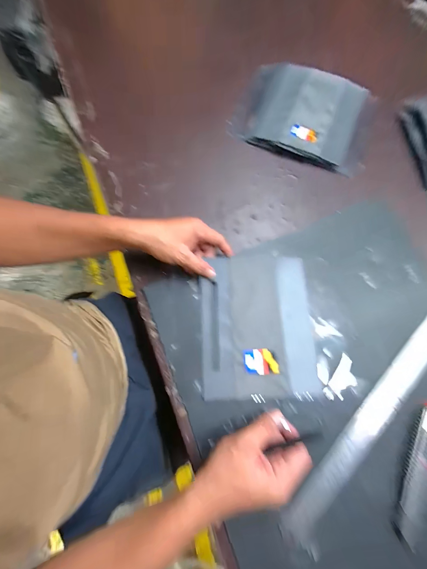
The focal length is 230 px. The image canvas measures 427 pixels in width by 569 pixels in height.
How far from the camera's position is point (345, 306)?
1.282 feet

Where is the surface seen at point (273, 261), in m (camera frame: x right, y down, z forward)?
(0.103, -0.039, 0.403)

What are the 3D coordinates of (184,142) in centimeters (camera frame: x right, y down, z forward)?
(-14.6, -70.5, 116.5)

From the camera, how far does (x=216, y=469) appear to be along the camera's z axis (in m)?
0.265

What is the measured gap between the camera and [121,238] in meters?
0.333

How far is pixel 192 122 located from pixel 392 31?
752mm

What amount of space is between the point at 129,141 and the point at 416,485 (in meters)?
1.538

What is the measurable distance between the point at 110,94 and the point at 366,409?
4.294 feet

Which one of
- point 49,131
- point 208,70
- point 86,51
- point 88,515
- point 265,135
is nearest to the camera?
point 88,515

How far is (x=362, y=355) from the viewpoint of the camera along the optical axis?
0.366 m

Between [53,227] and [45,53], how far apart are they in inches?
31.81

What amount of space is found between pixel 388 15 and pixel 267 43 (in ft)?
1.201

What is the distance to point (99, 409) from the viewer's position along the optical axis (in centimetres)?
30.8

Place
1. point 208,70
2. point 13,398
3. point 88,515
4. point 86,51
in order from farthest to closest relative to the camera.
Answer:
1. point 208,70
2. point 86,51
3. point 88,515
4. point 13,398

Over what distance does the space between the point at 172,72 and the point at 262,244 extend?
0.969 metres

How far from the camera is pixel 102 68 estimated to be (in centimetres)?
82.9

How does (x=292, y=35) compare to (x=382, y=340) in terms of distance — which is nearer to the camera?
(x=382, y=340)

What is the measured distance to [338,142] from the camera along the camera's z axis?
1.498 feet

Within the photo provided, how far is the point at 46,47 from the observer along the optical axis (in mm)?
711

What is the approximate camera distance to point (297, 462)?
0.868 feet

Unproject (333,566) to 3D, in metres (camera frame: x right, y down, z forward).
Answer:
(0.147, 0.347, 0.288)

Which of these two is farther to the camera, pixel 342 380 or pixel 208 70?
pixel 208 70

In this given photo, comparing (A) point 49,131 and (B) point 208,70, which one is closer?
(B) point 208,70
